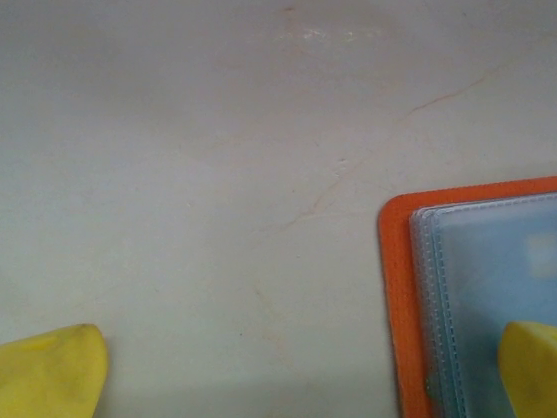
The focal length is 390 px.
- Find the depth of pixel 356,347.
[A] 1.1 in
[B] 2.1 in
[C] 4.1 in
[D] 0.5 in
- C
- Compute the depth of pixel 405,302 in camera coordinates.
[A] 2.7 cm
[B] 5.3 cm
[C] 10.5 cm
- C
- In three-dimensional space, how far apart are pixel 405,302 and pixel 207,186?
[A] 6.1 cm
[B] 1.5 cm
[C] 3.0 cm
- A
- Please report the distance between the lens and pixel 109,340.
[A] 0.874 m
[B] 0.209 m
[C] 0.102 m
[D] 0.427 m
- C
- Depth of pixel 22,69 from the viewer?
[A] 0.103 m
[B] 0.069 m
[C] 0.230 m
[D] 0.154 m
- A
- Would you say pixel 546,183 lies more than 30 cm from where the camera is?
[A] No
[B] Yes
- A
